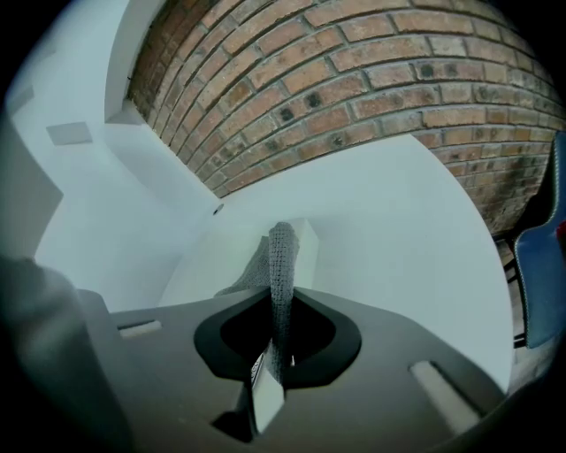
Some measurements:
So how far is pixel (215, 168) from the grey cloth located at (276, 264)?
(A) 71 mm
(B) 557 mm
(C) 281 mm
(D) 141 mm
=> B
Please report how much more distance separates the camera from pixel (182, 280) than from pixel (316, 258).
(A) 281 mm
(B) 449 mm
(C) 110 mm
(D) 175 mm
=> D
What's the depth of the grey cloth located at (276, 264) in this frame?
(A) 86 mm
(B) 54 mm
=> A
